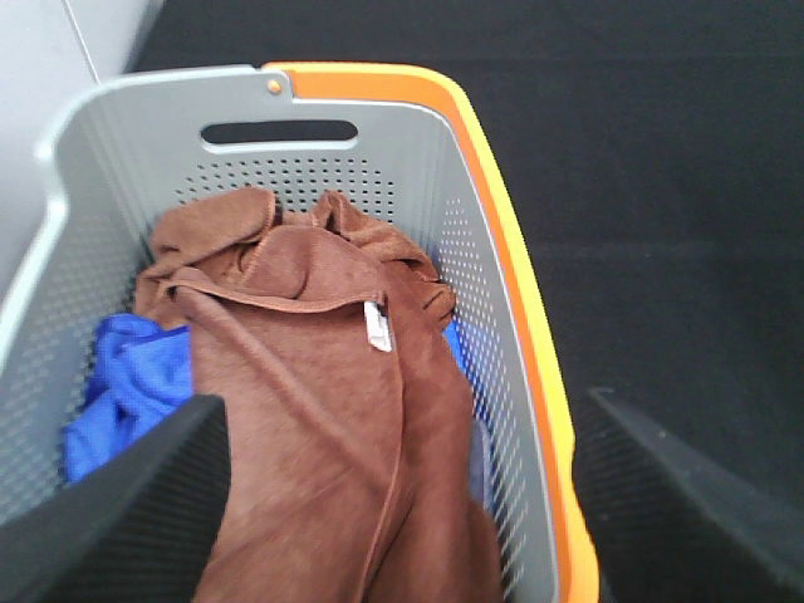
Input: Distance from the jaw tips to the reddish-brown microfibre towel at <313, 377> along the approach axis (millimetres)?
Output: About 242 millimetres.
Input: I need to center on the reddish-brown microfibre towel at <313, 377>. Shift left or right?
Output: Should be left.
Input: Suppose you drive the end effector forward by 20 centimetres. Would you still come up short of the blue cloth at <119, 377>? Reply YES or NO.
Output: YES.
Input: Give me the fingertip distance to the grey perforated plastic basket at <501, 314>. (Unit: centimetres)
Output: About 22.3 centimetres from the grey perforated plastic basket at <501, 314>.
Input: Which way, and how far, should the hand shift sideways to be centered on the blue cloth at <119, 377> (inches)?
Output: Around 6.7 inches left.
